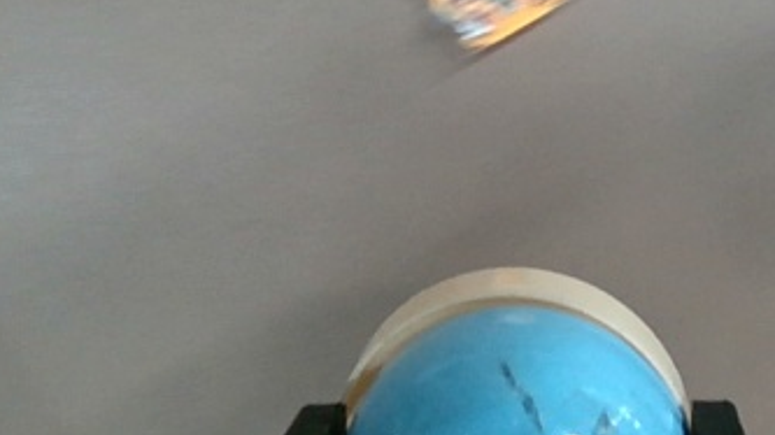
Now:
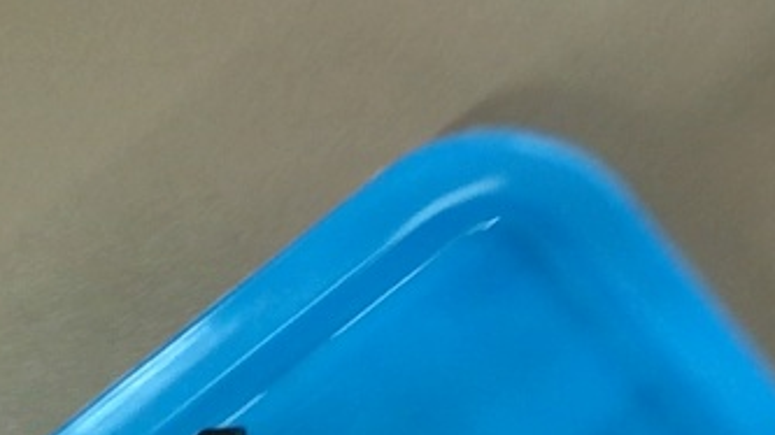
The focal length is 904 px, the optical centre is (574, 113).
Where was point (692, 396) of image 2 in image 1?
out of view
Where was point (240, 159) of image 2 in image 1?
out of view
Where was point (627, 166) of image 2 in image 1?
out of view
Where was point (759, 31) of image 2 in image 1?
out of view
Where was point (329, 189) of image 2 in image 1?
out of view
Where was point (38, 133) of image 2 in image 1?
out of view
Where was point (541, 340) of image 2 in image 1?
out of view
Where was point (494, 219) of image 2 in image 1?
out of view
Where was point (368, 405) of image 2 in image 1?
out of view
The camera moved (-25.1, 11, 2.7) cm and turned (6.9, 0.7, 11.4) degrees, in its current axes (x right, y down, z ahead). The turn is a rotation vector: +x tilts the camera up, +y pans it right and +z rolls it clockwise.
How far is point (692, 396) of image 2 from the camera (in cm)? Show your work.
Match in image 1: out of view, so can't triangulate
Estimated depth ≈ 21.3 cm
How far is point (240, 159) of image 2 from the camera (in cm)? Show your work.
Match in image 1: out of view, so can't triangulate
Estimated depth ≈ 22.1 cm
